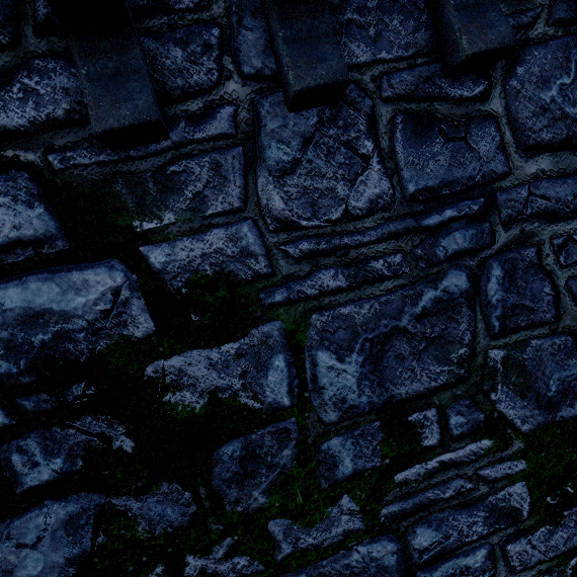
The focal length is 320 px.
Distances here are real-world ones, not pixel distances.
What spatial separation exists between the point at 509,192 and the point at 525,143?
1.08 feet

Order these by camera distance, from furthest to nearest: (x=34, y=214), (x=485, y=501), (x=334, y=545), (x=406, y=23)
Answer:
1. (x=485, y=501)
2. (x=334, y=545)
3. (x=406, y=23)
4. (x=34, y=214)

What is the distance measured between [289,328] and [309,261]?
0.43 meters

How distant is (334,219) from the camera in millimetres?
1989

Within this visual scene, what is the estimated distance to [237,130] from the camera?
185 centimetres

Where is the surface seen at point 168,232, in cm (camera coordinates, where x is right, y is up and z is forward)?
(-68, 31, 183)

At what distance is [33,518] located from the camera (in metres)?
1.82

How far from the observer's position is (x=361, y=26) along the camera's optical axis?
1.93 meters

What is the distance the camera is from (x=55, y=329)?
176 centimetres

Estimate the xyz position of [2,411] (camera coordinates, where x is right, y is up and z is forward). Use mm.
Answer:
(-1591, -688, 1750)

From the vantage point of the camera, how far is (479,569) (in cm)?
240

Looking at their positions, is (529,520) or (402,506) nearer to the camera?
(402,506)

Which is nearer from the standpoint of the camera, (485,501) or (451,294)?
(451,294)

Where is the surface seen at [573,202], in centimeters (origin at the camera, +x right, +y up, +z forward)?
(194, 58, 227)

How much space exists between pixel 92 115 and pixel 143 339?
1160 millimetres

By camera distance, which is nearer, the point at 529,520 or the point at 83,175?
the point at 83,175

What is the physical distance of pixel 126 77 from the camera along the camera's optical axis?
1609mm

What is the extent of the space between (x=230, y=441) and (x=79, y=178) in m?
1.74

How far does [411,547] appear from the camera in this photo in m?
2.28

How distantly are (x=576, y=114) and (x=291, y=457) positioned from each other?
293cm

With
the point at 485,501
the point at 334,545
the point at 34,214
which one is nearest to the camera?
the point at 34,214

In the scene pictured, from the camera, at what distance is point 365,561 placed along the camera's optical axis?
7.30 feet

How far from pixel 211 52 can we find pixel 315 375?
1.95 metres
